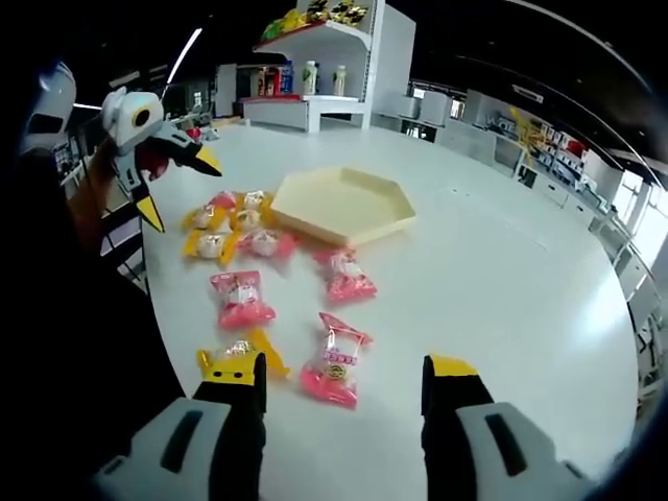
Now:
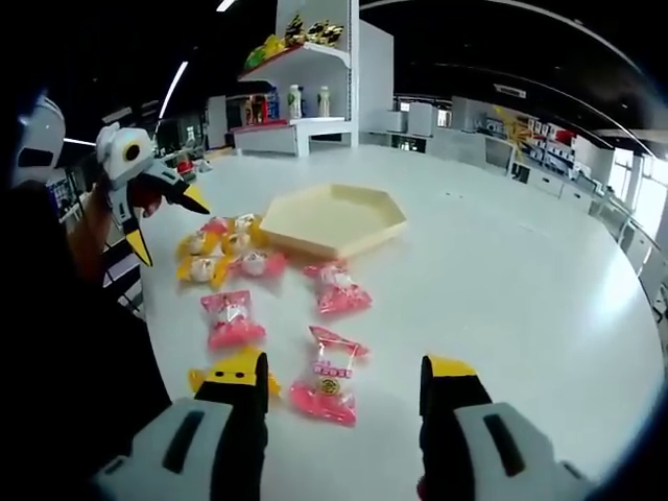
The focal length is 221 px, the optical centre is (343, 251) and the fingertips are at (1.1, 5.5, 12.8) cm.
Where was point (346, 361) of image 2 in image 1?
[352, 349]
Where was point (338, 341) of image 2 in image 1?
[346, 330]
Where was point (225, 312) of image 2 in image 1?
[237, 293]
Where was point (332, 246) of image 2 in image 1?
[343, 234]
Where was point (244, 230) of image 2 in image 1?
[254, 207]
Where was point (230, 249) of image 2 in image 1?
[238, 226]
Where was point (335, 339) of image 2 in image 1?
[344, 327]
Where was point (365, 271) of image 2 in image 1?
[372, 261]
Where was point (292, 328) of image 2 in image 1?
[302, 313]
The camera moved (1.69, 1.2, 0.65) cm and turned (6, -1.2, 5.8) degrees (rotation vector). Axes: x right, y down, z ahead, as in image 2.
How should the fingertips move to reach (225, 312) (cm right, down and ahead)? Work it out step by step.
Same point in image 1: (237, 293)
Lens distortion: too large to triangulate
Depth by eye ~ 16.2 cm
Right of the camera ~ -9.9 cm
Down from the camera ~ 5.2 cm
From the fingertips = (right, down, depth) - fingertips = (-9.9, 5.2, 16.2) - (1.1, 5.5, 12.8) = (-11.0, -0.3, 3.4) cm
Would closing now pinch that exact spot? no
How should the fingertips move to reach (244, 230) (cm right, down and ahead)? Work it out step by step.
Same point in image 1: (254, 207)
Lens distortion: small
Corrected for the turn = (254, 207) rotated by (-6, 1.2, -5.8) degrees = (258, 240)
Shift in x = 258 - 244 = 14 px
Pixels from centre = 258 - 343 = -85 px
Depth = (focal length * move right - pixels from centre * move ahead) / shift = (221 * 1.69 - (-85) * 0.65) / 14 = (373.49 - (-55.25)) / 14 = 428.74 / 14 = 30.6 cm
Right of the camera ~ -14.8 cm
Down from the camera ~ -3.2 cm
From the fingertips = (right, down, depth) - fingertips = (-14.8, -3.2, 30.6) - (1.1, 5.5, 12.8) = (-15.9, -8.7, 17.8) cm
Would closing now pinch that exact spot? no
